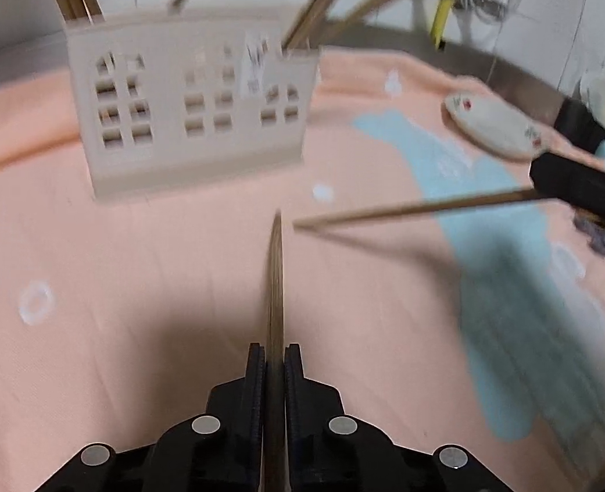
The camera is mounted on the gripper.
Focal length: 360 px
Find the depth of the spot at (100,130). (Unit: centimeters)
21

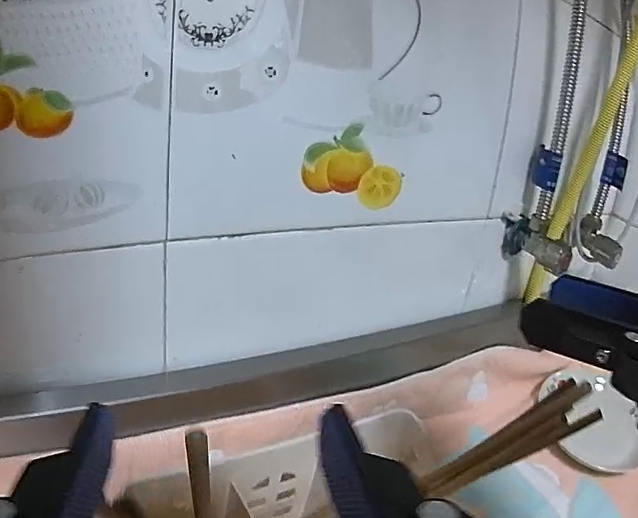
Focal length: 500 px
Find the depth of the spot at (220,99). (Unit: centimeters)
30

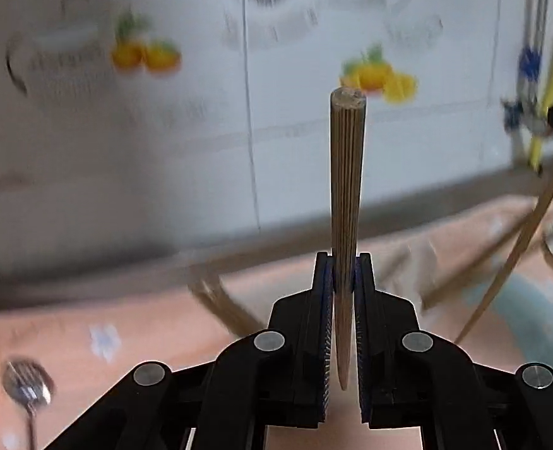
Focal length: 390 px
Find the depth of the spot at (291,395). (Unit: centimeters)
7

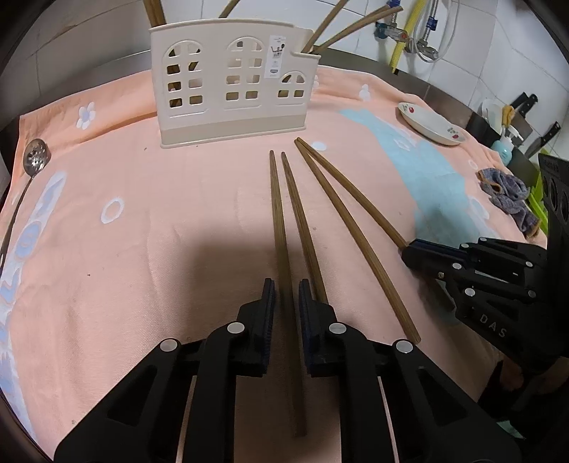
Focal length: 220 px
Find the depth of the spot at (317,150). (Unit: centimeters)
24

